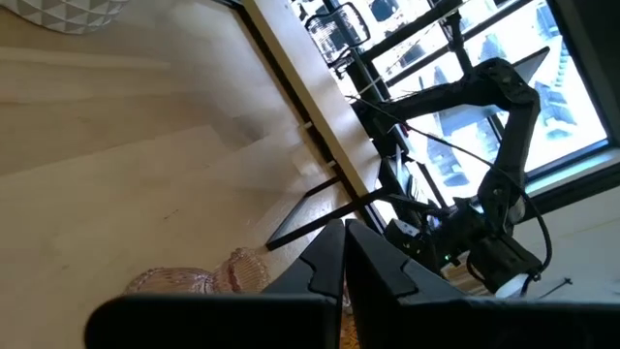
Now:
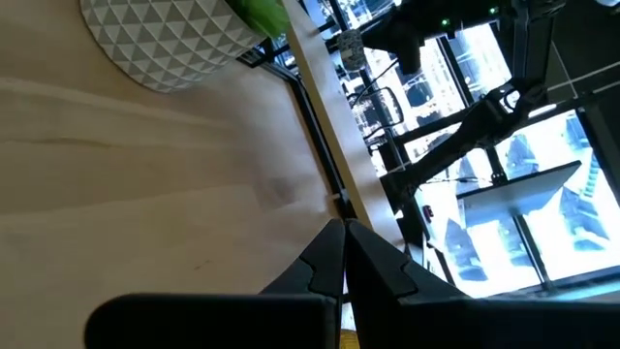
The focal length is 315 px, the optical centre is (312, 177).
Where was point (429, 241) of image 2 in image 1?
[409, 155]
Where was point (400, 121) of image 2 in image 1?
[367, 38]
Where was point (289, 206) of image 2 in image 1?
[257, 142]
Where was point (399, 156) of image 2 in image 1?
[368, 74]
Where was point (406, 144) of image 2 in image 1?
[374, 60]
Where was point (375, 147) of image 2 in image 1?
[342, 69]
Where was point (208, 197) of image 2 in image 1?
[160, 146]
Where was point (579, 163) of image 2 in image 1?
[548, 49]
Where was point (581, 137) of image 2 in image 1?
[551, 25]
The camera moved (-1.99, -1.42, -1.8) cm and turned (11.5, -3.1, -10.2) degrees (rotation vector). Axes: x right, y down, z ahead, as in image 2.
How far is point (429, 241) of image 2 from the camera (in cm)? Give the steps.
In image 1: (409, 155)
Lens distortion: small
Corrected for the turn = (409, 155) rotated by (-11.5, 3.1, 10.2) degrees = (426, 238)
Shift in x = 426 - 429 = -3 px, too small to triangulate
Depth ≈ 114.6 cm
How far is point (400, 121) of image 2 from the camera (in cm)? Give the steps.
In image 1: (367, 38)
Lens distortion: small
Corrected for the turn = (367, 38) rotated by (-11.5, 3.1, 10.2) degrees = (398, 119)
Shift in x = 398 - 400 = -2 px, too small to triangulate
Depth ≈ 311.9 cm
